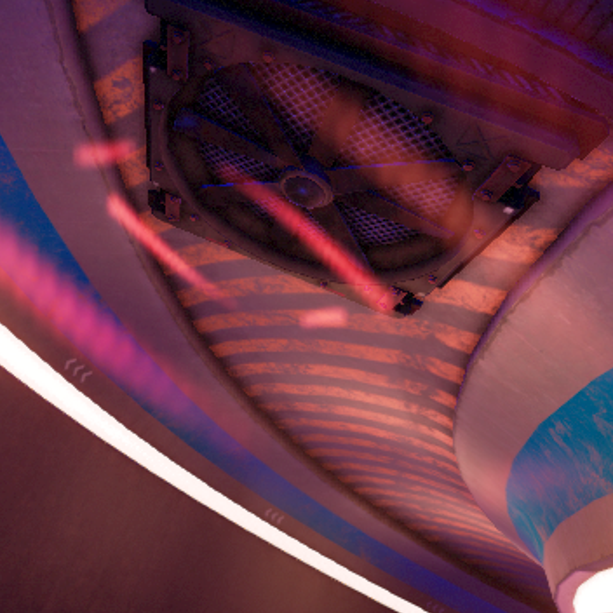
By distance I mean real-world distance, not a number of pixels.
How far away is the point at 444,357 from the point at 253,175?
696 centimetres

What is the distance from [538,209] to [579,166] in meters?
1.04

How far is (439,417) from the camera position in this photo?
693 inches

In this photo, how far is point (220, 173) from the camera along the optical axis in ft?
33.3

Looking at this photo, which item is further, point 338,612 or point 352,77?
point 338,612

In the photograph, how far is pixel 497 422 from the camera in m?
13.6

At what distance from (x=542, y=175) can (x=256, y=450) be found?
20.0m

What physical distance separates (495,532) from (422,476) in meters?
6.20

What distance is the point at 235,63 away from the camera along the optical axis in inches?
269

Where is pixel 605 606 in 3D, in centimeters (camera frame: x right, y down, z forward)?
(601, 607, 1327)

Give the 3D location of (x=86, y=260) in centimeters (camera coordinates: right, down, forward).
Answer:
(-549, -117, 1316)

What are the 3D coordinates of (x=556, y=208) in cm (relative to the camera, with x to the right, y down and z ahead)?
(354, -148, 851)

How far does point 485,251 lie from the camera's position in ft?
33.3

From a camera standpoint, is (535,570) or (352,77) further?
(535,570)

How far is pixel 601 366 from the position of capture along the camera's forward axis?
31.4 feet

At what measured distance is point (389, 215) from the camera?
9.25 meters

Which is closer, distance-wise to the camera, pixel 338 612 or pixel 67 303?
pixel 67 303

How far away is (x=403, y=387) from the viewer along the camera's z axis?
56.4 ft

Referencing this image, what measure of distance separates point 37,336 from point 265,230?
303 inches

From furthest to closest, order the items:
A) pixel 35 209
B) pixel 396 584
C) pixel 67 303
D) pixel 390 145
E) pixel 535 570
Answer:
pixel 396 584
pixel 535 570
pixel 67 303
pixel 35 209
pixel 390 145

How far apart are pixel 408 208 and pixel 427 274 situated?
117 cm

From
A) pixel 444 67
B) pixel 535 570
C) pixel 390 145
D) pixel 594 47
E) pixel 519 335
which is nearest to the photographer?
pixel 594 47

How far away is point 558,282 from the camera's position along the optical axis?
351 inches
